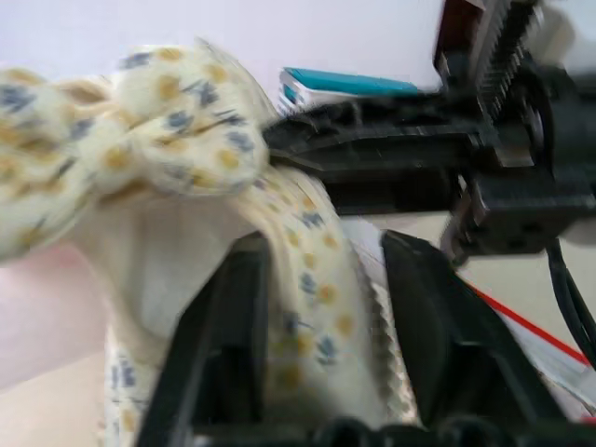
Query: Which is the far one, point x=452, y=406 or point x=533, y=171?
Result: point x=533, y=171
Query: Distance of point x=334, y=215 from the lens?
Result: around 0.105 metres
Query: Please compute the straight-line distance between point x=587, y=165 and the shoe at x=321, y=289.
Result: around 0.082 metres
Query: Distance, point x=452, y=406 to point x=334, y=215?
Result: around 0.056 metres
